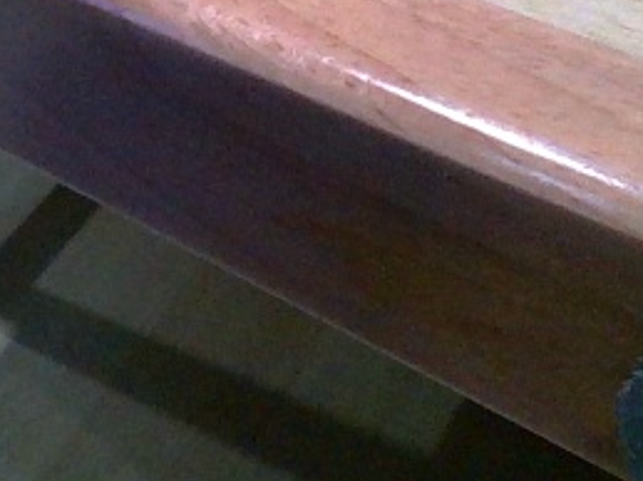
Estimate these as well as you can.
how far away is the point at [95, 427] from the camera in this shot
81.0 centimetres.
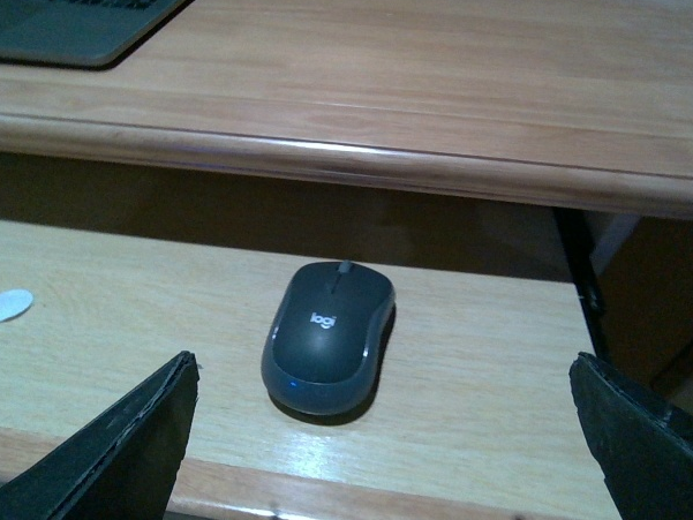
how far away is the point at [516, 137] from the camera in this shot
24.9 centimetres.
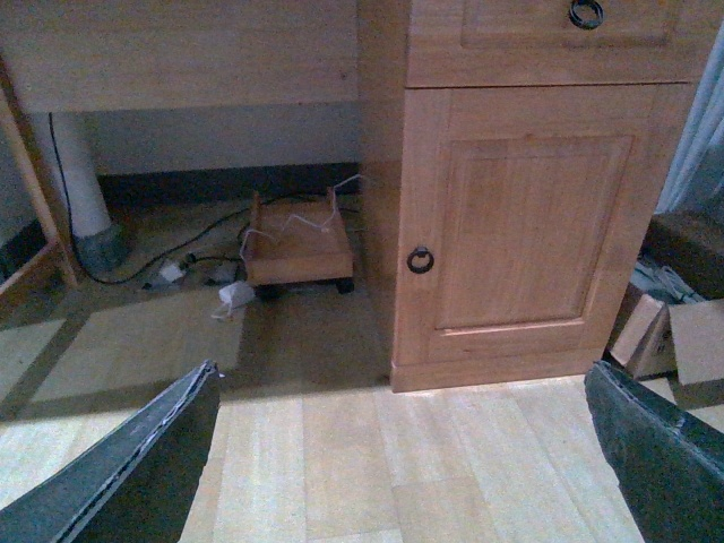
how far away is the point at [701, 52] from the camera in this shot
58.4 centimetres.
